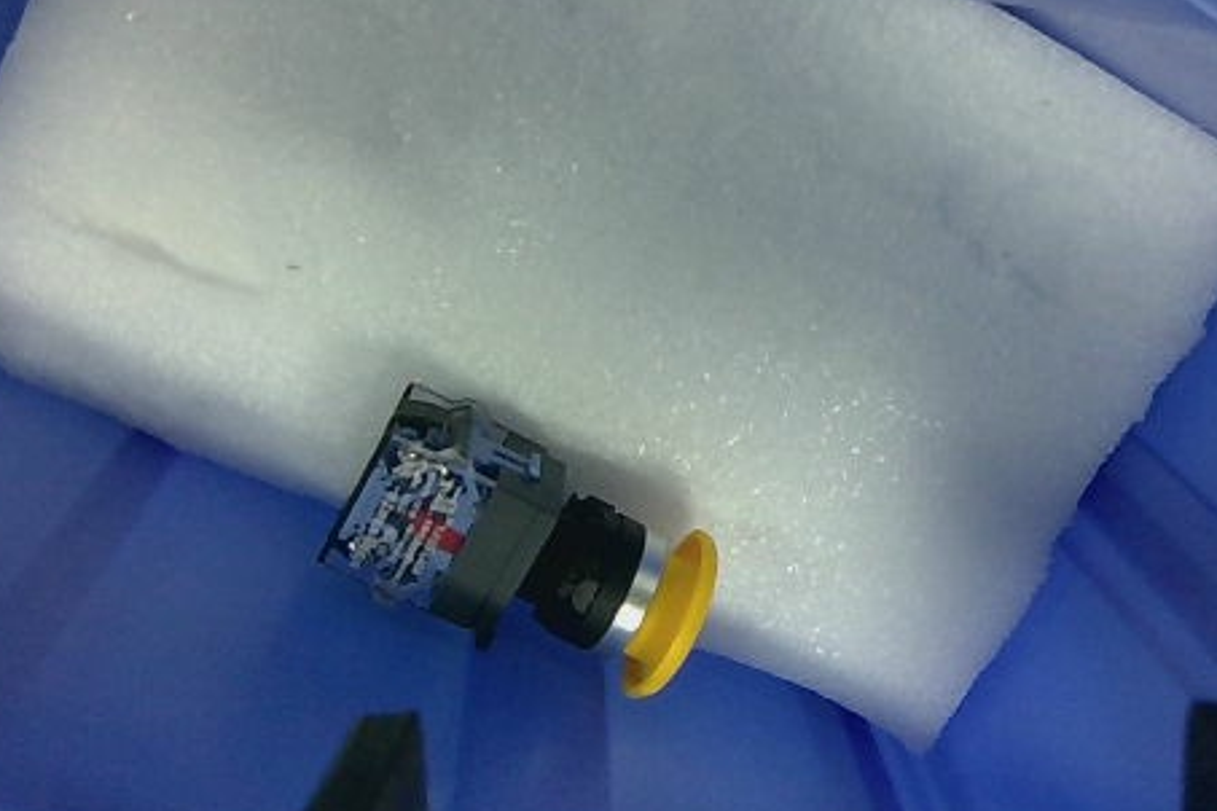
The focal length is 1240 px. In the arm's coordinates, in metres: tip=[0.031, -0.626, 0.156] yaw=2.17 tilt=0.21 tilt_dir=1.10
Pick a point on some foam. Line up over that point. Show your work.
Foam: pixel (436, 65)
Spot straight below the gripper: (695, 386)
Error right in the image ~ -0.053 m
Error up in the image ~ 0.073 m
Image right, in the arm's axes = (cos(yaw), sin(yaw)) = (cos(2.17), sin(2.17)) = (-0.564, 0.826)
Image up, in the arm's axes = (-sin(yaw), cos(yaw)) = (-0.826, -0.564)
Move = error right * image right + error up * image up = -0.053 * (-0.564, 0.826) + 0.073 * (-0.826, -0.564) = (-0.030, -0.085) m
New position = tip + move = (0.031, -0.626) + (-0.030, -0.085) = (0.001, -0.711) m
Length of the move = sqrt((-0.030)**2 + (-0.085)**2) = 0.090 m
Lined up before the move (within 0.02 m)? 0.090 >= 0.02, so no
